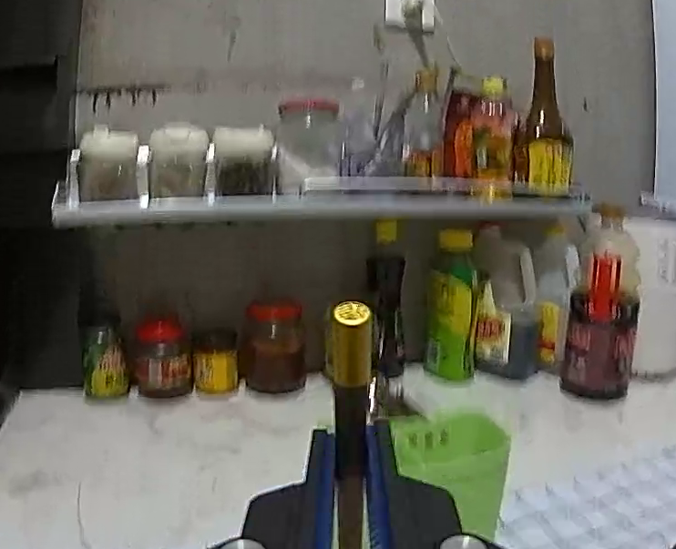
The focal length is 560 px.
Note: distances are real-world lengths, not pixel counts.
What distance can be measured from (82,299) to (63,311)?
3.5cm

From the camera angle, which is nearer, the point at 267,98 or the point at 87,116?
the point at 87,116

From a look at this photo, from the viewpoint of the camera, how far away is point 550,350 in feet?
2.916

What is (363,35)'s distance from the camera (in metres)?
0.833

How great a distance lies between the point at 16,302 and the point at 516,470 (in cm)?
72.1

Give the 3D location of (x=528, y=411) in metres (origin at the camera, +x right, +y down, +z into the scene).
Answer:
(0.275, 0.194, 0.758)

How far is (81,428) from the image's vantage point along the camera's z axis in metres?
0.670

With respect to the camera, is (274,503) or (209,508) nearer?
(274,503)

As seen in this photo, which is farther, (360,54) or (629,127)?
(629,127)

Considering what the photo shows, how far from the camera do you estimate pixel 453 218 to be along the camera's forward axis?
35.05 inches

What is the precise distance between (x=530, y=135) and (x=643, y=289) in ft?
1.015

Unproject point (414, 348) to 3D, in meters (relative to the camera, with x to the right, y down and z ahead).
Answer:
(0.126, 0.122, 0.920)

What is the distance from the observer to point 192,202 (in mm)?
691

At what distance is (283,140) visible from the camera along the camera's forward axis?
2.468 feet

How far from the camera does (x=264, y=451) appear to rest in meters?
0.643

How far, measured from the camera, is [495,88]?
799 millimetres

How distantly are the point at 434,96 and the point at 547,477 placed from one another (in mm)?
561

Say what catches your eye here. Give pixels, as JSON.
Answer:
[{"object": "gold metal cap", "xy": [352, 347]}]
